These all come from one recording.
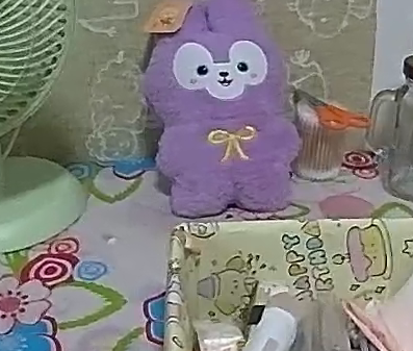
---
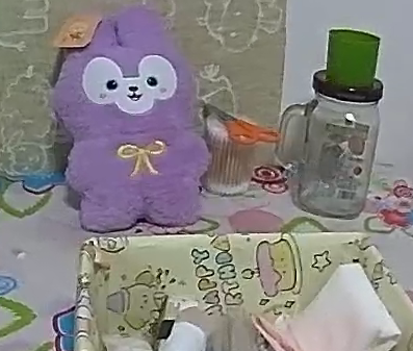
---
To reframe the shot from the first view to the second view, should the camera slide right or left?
Right
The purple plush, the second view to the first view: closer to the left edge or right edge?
Right edge
